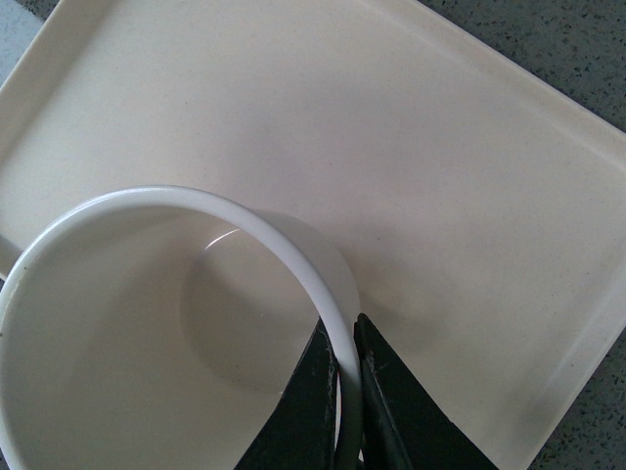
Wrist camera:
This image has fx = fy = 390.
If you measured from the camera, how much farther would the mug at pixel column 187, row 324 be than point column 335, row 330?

3.8 inches

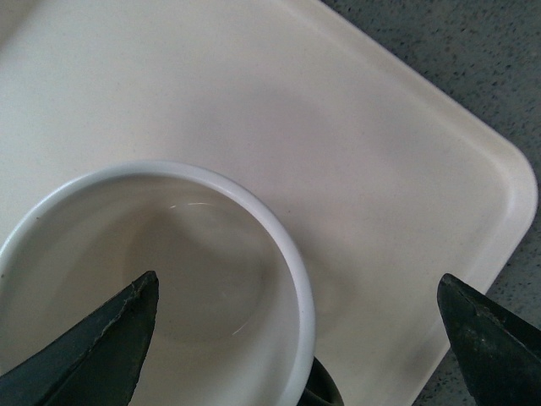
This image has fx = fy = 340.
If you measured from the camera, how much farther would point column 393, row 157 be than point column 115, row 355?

4.5 inches

